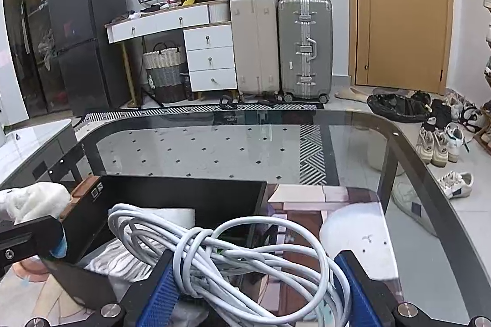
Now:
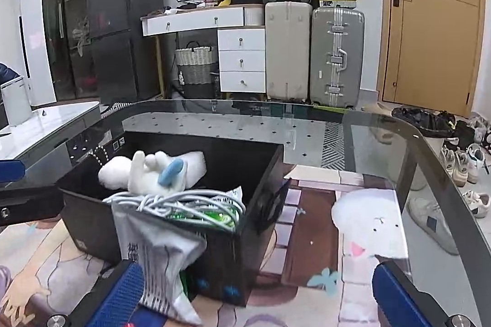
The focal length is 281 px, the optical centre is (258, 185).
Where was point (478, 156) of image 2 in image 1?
[456, 135]
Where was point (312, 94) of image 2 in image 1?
[284, 85]
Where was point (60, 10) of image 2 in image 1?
[24, 25]
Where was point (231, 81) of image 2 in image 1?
[201, 80]
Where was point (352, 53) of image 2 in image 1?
[322, 41]
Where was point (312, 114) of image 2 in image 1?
[287, 117]
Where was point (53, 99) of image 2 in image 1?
[25, 117]
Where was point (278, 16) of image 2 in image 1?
[244, 10]
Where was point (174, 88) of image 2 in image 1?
[145, 92]
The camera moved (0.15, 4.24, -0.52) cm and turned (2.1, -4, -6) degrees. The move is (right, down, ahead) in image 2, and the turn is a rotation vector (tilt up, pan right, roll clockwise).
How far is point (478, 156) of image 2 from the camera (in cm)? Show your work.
Same point in image 1: (456, 135)
Lens distortion: too large to triangulate
Estimated depth ≈ 109.6 cm
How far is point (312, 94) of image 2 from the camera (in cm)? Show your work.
Same point in image 1: (284, 85)
Lens distortion: too large to triangulate
Estimated depth ≈ 183.6 cm
